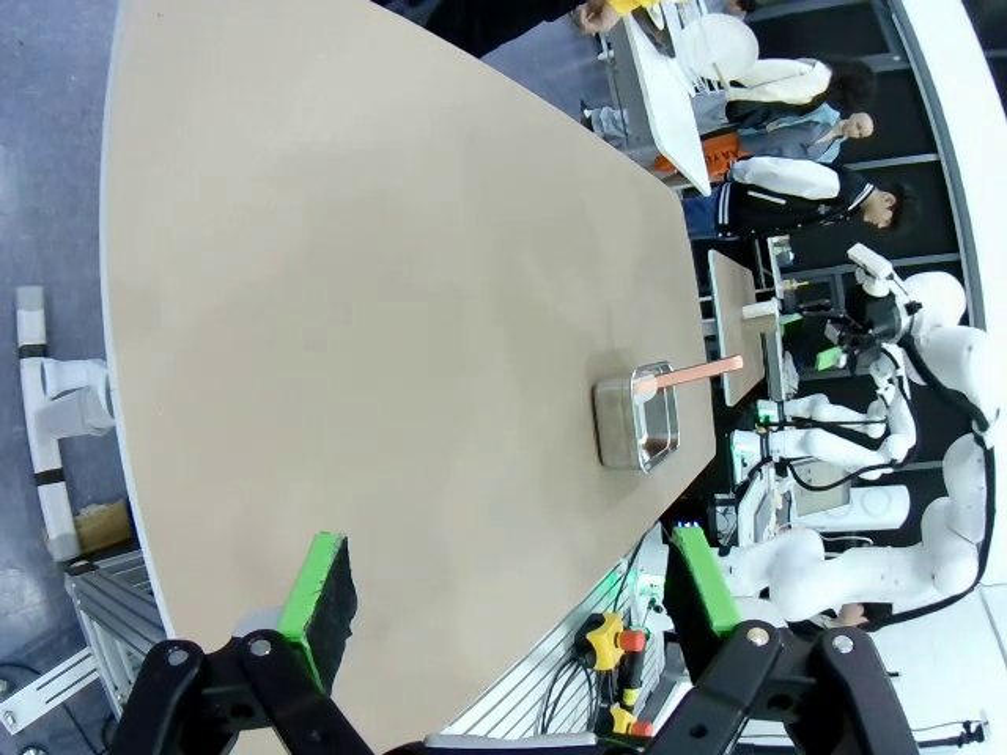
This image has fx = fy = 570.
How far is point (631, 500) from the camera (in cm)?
75.5
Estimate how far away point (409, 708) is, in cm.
36.9
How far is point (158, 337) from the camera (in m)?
0.252
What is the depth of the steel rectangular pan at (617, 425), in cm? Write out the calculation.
True size ≈ 11.3 cm
Opposite edges: (631, 373), (641, 470)
Apparent size = √((641 − 631)² + (470 − 373)²) = 98 px
Distance from the camera = focal length × true size ÷ apparent size = 570 × 11.3 ÷ 98 = 65.7 cm
